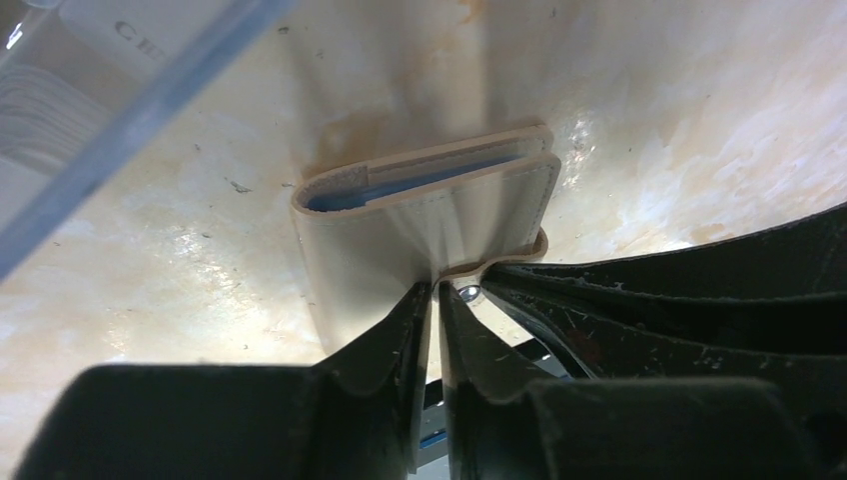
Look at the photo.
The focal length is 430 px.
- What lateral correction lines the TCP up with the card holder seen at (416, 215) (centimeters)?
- left 0.4 cm
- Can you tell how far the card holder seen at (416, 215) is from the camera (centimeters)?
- about 11.4 cm
